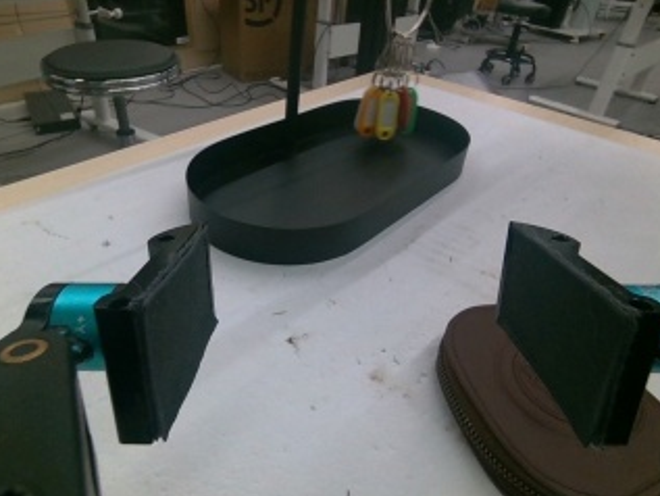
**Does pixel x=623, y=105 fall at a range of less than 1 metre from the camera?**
no

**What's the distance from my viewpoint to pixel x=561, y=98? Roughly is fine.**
2.7 metres

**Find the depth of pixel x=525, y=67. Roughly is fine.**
3.1 metres

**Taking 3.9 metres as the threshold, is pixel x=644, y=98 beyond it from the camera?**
no

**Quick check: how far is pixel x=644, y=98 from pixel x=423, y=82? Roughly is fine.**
2.9 metres

